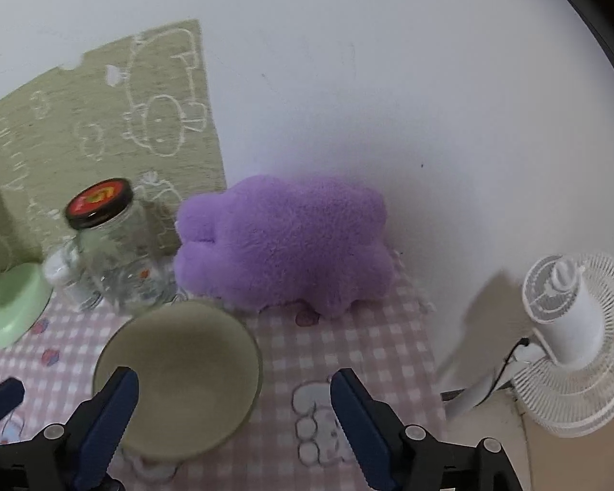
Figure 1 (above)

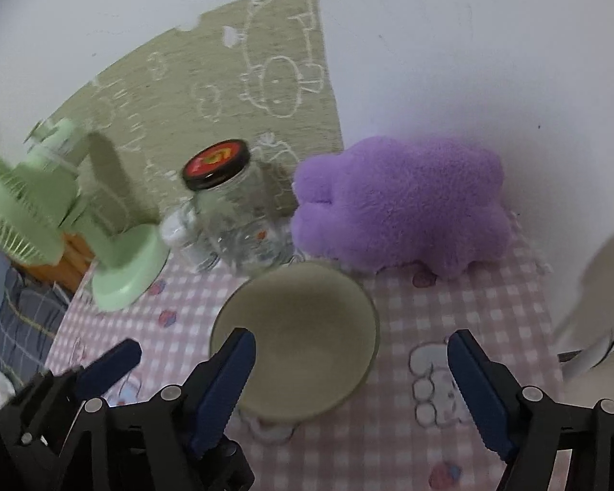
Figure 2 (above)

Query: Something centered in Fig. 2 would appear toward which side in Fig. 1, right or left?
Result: left
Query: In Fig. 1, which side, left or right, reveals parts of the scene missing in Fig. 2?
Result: right
